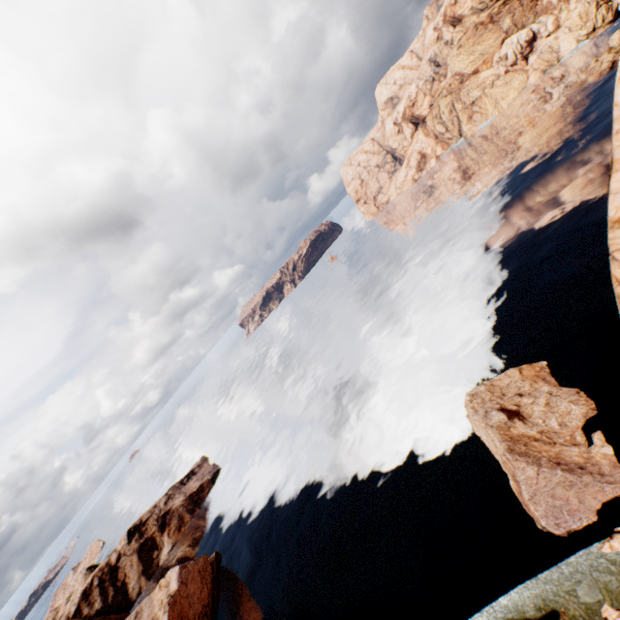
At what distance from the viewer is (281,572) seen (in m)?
37.5

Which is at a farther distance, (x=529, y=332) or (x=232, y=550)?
(x=232, y=550)

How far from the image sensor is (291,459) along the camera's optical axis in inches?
2125

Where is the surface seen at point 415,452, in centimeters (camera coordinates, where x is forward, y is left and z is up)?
(3384, -1148, -1560)

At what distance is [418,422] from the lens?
36406 millimetres

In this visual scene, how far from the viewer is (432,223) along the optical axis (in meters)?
79.5

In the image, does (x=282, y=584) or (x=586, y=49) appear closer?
(x=282, y=584)

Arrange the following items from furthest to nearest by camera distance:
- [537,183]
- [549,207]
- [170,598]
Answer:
[537,183] → [549,207] → [170,598]

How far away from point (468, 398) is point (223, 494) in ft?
192

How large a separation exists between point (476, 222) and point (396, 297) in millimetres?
20822

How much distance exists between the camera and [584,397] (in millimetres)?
24391

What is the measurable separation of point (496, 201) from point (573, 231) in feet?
81.8

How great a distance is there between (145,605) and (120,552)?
3330 centimetres

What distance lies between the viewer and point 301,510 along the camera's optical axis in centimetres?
4241

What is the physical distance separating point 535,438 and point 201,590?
45.3 metres

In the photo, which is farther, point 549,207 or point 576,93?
point 576,93

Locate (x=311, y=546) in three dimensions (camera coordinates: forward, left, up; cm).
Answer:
(3641, -17, -2782)

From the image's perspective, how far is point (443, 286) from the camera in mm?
53531

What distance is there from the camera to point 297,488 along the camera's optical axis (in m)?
46.4

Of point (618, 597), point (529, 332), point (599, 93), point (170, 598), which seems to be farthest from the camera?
point (599, 93)

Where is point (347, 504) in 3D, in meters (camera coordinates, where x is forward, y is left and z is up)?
(36.56, -4.40, -22.91)

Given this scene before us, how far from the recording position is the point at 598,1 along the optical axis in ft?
256

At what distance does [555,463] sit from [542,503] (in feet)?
9.52
